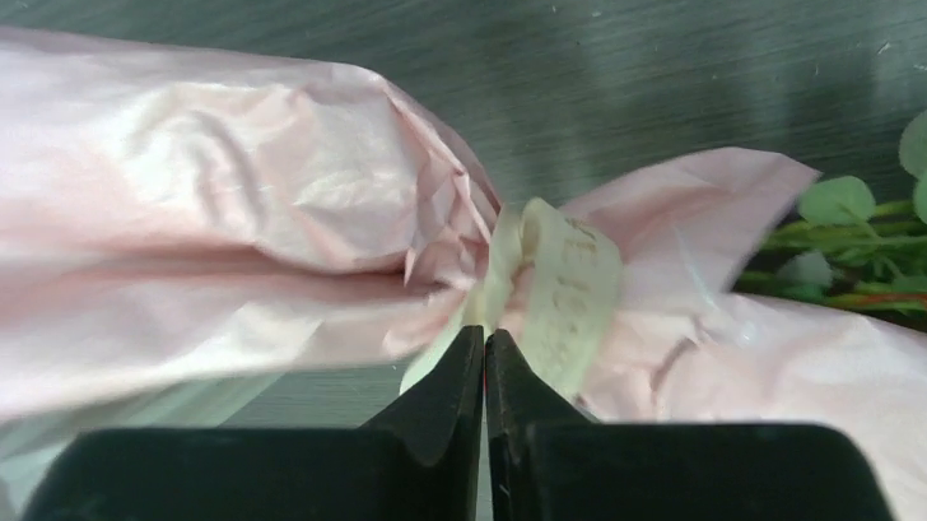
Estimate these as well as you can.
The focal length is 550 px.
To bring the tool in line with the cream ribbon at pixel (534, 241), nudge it right.
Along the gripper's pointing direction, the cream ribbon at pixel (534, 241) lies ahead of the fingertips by 0.025m.
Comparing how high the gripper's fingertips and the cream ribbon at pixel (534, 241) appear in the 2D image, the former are lower.
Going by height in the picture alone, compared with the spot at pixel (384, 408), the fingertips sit higher.
